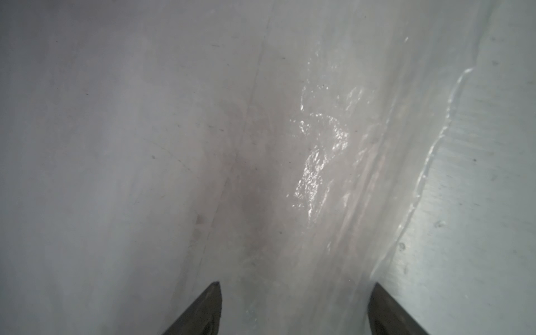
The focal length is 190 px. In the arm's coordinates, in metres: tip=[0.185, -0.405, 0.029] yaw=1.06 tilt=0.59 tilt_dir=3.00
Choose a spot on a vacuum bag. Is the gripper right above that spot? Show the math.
Vacuum bag: at (318, 150)
Spot straight below the gripper: (282, 266)
Error right in the picture ≈ 0.023 m
Error up in the picture ≈ 0.063 m
Picture right, in the arm's axes = (cos(yaw), sin(yaw)) = (cos(1.06), sin(1.06)) = (0.489, 0.872)
Picture up, in the arm's axes = (-sin(yaw), cos(yaw)) = (-0.872, 0.489)
Move = error right × picture right + error up × picture up = 0.023 × (0.489, 0.872) + 0.063 × (-0.872, 0.489) = (-0.044, 0.051) m
Goal = tip + move = (0.185, -0.405) + (-0.044, 0.051) = (0.141, -0.354) m
Distance to move = √((-0.044)² + 0.051²) = 0.067 m
Lined up (within 0.02 m)? 0.067 ≥ 0.02, so no
